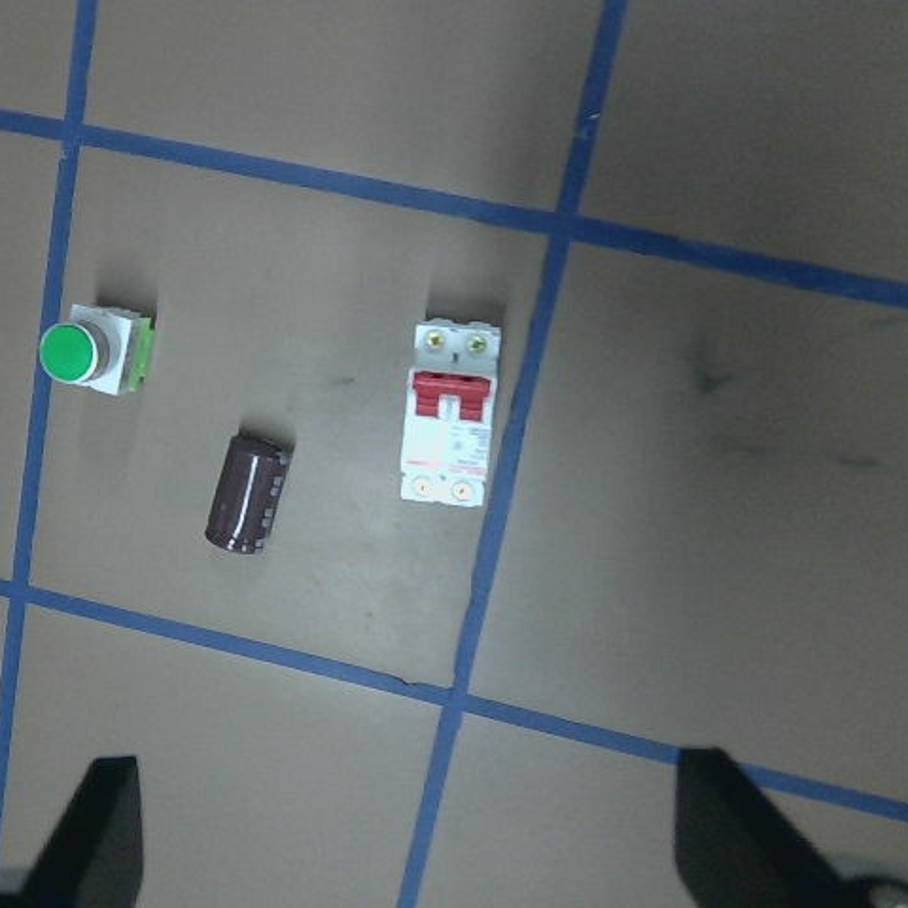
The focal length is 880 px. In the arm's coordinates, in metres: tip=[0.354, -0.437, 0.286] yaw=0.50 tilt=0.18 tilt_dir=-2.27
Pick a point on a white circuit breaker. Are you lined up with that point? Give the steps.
White circuit breaker: at (454, 373)
Spot straight below the gripper: (448, 494)
Offset right in the image ≈ 0.002 m
Offset up in the image ≈ 0.055 m
Image right, in the arm's axes = (cos(yaw), sin(yaw)) = (cos(0.50), sin(0.50)) = (0.878, 0.479)
Image up, in the arm's axes = (-sin(yaw), cos(yaw)) = (-0.479, 0.878)
Move = offset right × image right + offset up × image up = 0.002 × (0.878, 0.479) + 0.055 × (-0.479, 0.878) = (-0.025, 0.049) m
New position = tip + move = (0.354, -0.437) + (-0.025, 0.049) = (0.329, -0.388) m
Length of the move = √((-0.025)² + 0.049²) = 0.055 m
Lined up (within 0.02 m)? 0.055 ≥ 0.02, so no
